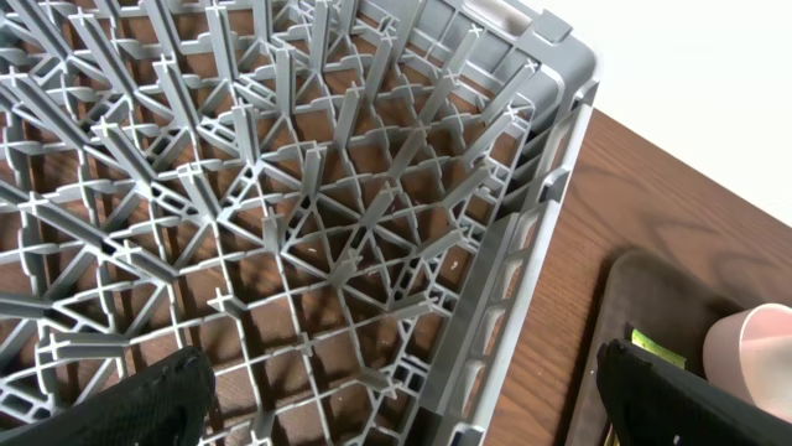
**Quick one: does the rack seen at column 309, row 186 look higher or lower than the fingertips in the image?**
higher

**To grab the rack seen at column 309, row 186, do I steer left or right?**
left

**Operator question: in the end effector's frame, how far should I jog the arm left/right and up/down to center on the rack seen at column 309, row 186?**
left by 6.7 cm, down by 3.7 cm

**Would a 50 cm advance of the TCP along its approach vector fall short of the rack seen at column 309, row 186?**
nope

